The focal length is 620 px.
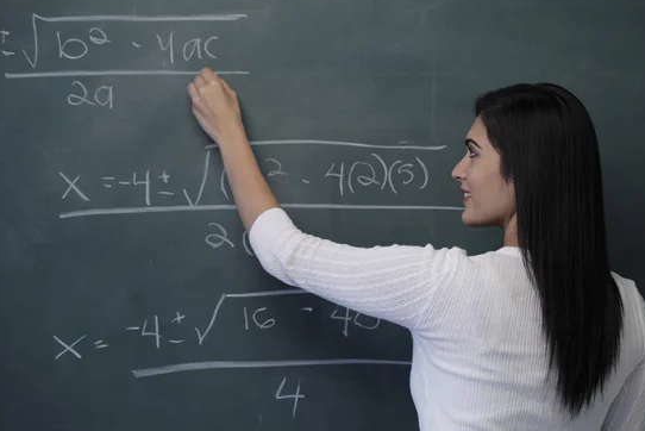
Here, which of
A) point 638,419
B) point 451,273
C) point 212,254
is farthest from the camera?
point 212,254

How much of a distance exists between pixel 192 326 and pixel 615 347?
87cm

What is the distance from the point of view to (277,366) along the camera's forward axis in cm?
142

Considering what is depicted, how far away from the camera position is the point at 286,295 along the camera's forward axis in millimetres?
1420

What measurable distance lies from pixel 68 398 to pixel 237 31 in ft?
2.94

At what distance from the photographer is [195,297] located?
4.56 feet

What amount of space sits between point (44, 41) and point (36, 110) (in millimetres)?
150

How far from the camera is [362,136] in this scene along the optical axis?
1426mm

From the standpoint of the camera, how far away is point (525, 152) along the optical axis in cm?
102

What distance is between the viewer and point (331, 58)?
4.63ft

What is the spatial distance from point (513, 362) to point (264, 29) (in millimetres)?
883

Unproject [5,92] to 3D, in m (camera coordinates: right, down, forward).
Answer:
(-0.68, -0.26, 1.34)

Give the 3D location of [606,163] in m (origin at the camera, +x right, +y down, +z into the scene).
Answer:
(0.69, -0.13, 1.49)

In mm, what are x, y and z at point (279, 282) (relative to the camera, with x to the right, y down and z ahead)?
(-99, 154, 1414)

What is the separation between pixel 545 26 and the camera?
1457 mm

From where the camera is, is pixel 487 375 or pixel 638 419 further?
pixel 638 419

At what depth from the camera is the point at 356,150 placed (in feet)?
4.68

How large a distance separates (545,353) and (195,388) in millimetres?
782

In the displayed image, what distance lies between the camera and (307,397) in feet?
4.71

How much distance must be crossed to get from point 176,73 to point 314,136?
0.33 m

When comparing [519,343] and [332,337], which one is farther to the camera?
[332,337]

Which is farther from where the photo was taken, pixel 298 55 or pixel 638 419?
pixel 298 55

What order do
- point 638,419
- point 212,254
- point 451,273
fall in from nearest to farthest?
point 451,273 < point 638,419 < point 212,254
